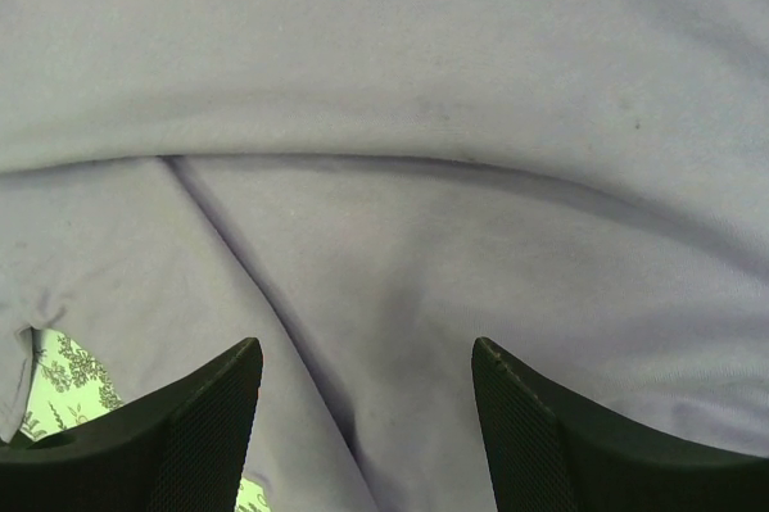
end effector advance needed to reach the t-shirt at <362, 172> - 0.071 meters
